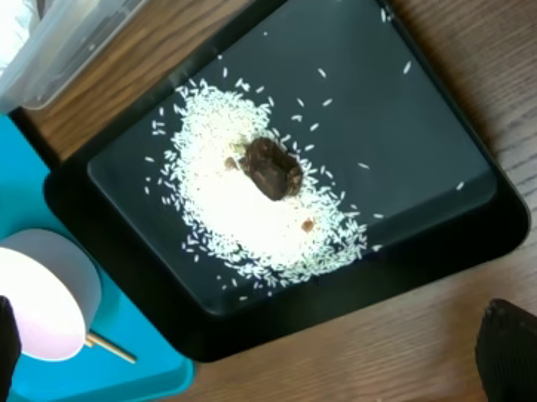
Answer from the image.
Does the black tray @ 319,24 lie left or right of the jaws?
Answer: right
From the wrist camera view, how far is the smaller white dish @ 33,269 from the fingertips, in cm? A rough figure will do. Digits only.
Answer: 33
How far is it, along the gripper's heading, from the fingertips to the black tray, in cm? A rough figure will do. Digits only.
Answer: 20
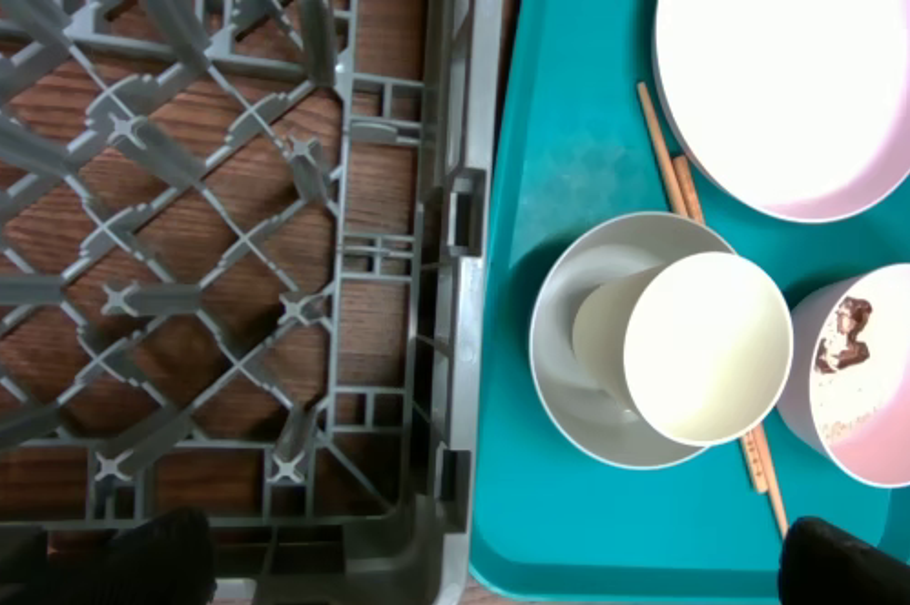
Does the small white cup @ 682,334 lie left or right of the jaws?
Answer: right
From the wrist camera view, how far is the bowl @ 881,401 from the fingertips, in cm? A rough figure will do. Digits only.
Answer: 34
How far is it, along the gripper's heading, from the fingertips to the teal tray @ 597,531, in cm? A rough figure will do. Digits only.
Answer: 17
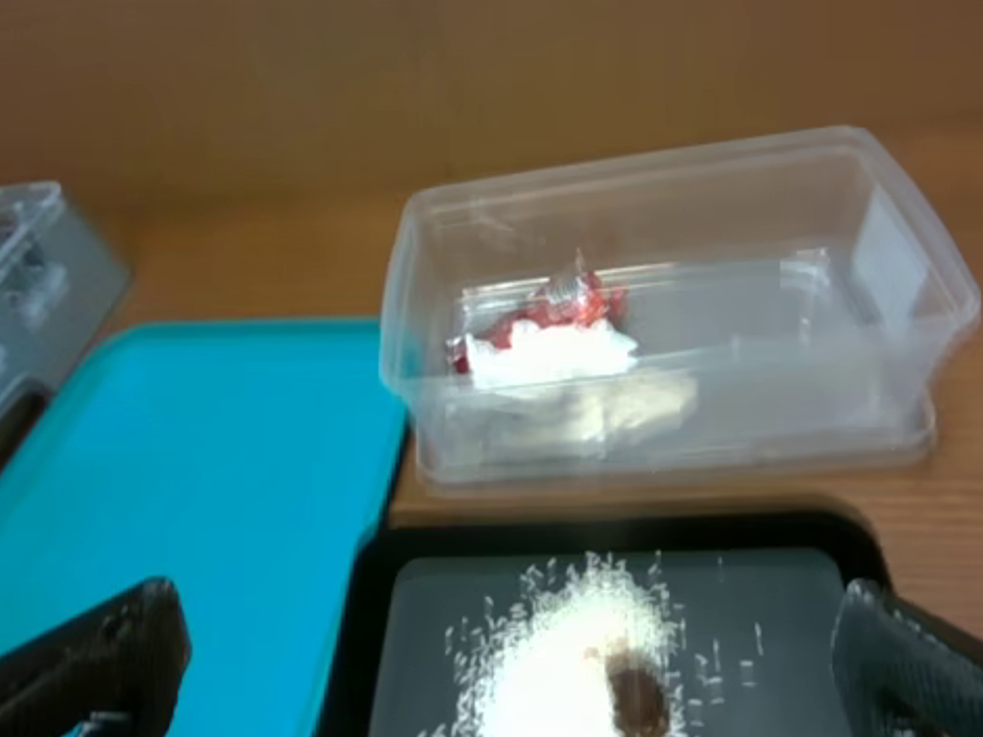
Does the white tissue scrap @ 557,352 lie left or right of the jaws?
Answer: right
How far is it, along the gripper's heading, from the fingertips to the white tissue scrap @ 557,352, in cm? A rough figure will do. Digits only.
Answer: 34
